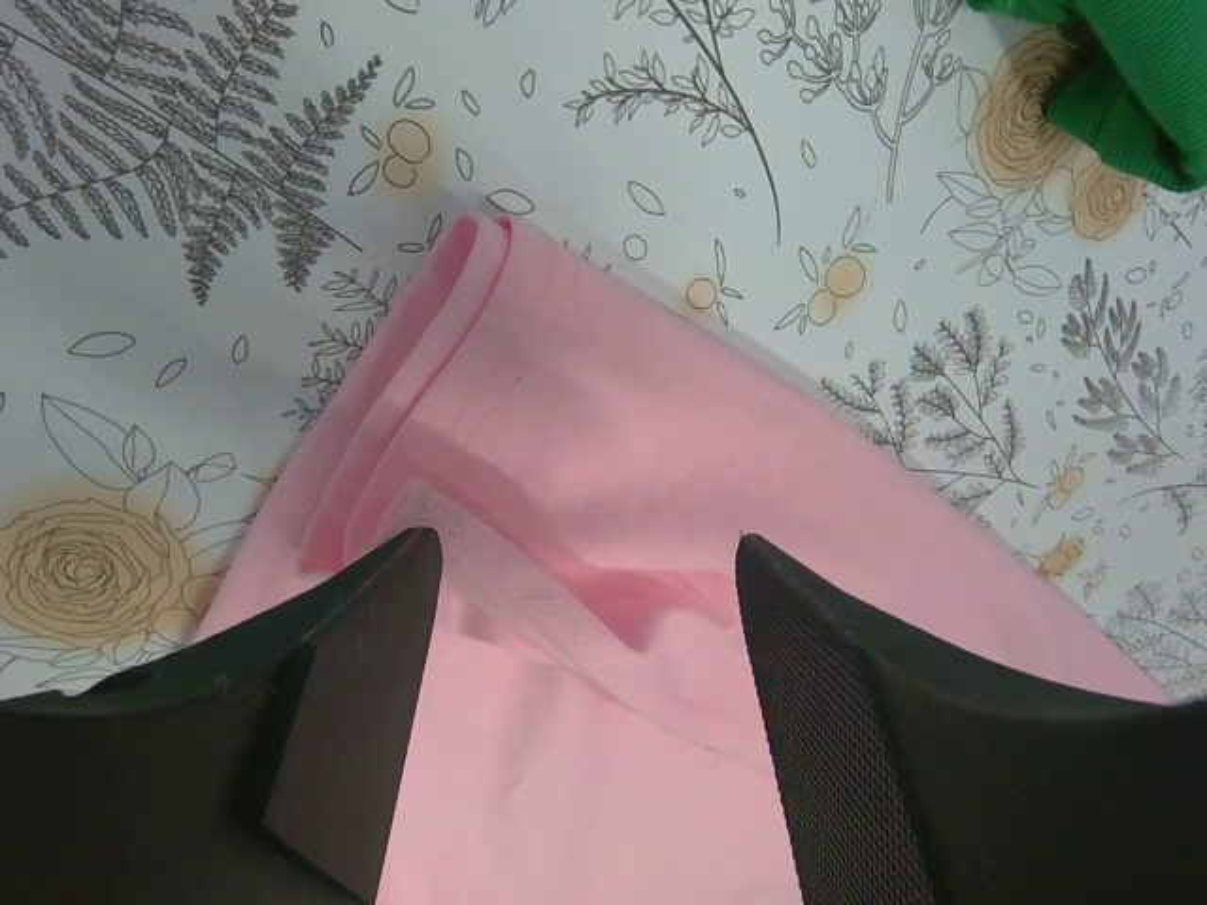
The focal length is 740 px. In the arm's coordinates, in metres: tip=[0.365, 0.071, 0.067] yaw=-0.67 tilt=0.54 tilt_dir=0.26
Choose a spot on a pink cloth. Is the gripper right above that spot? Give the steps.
Pink cloth: at (589, 447)
Where the gripper would land: (526, 460)
Gap right in the image: about 0.017 m
Gap up in the image: about 0.002 m
Image right, in the arm's axes = (cos(yaw), sin(yaw)) = (cos(-0.67), sin(-0.67)) = (0.784, -0.621)
Image up, in the arm's axes = (-sin(yaw), cos(yaw)) = (0.621, 0.784)
Move = gap right * image right + gap up * image up = 0.017 * (0.784, -0.621) + 0.002 * (0.621, 0.784) = (0.015, -0.009) m
Goal = tip + move = (0.365, 0.071) + (0.015, -0.009) = (0.380, 0.062) m
Distance to move = sqrt(0.015^2 + (-0.009)^2) = 0.017 m
Lined up (within 0.02 m)? 0.017 < 0.02, so yes
